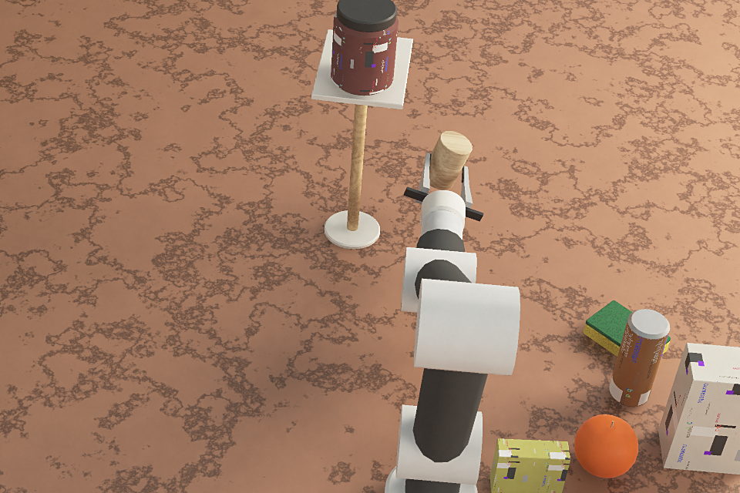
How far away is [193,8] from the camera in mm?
2346

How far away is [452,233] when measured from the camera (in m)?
1.707

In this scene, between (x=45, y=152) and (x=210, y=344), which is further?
(x=45, y=152)

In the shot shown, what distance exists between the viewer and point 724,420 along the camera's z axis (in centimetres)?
154.5

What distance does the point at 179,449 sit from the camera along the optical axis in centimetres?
158.3

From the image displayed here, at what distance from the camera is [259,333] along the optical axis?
5.707 feet

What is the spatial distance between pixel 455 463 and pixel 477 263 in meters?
0.503

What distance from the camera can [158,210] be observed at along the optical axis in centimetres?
191.8

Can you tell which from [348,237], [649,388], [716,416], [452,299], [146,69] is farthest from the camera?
[146,69]

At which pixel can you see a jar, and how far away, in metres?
(364, 45), 1.608 metres

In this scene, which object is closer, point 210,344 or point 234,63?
point 210,344

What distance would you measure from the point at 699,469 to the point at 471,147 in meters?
0.554

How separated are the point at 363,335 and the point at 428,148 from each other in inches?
17.34

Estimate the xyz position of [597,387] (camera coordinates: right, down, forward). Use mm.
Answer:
(300, 186, 1706)

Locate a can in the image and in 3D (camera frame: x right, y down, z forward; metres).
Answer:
[639, 357], at (0.338, 0.140, 1.619)

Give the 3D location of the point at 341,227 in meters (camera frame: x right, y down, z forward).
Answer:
(-0.043, -0.028, 1.903)

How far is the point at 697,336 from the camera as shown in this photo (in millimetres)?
1790

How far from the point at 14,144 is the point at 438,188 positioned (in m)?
0.674

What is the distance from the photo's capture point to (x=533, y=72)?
2259 millimetres
